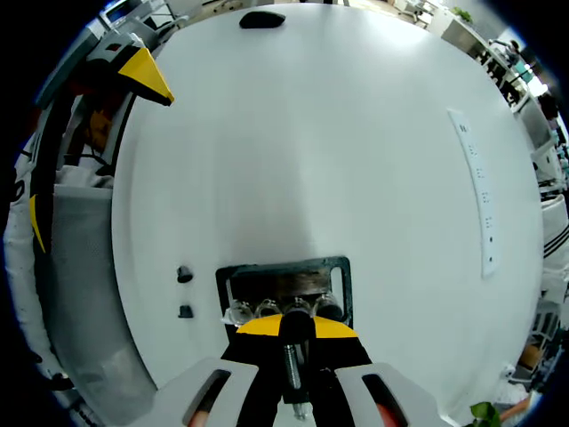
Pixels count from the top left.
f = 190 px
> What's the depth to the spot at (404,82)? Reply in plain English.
Roughly 201mm from the viewpoint.
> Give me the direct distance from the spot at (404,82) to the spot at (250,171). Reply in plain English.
Close to 293mm.
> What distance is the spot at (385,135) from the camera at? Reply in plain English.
Roughly 194mm from the viewpoint.
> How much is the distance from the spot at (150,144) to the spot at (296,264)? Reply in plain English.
Looks like 258mm.
